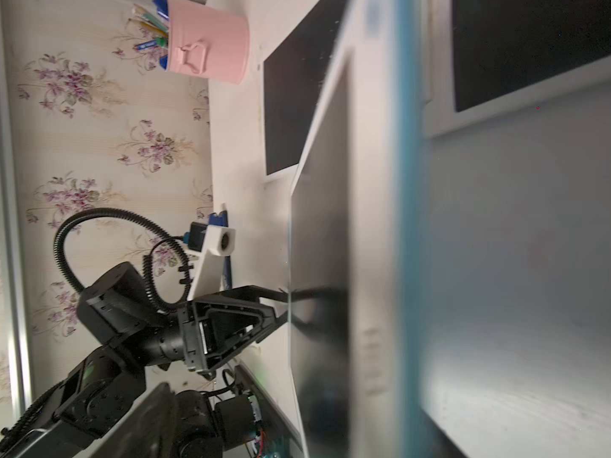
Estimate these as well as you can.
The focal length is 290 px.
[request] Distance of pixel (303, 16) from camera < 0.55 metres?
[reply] Yes.
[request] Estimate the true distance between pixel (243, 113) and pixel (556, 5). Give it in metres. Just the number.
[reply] 0.377
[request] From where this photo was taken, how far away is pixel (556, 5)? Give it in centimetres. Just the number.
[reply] 13.9
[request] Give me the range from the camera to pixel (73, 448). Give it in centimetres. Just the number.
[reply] 25.5
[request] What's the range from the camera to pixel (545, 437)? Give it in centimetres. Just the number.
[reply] 14.9
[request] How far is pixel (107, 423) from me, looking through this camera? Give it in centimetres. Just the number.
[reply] 26.3
